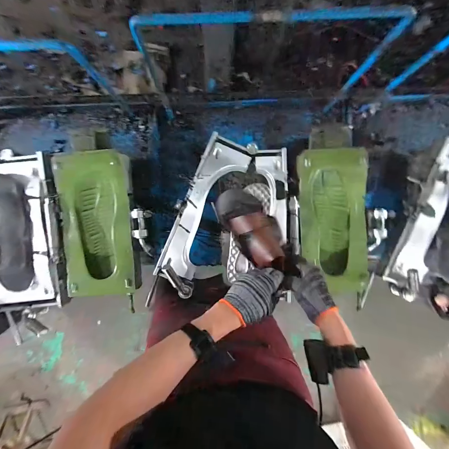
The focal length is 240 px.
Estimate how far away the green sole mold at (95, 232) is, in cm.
63.3
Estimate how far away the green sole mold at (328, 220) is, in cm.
63.1
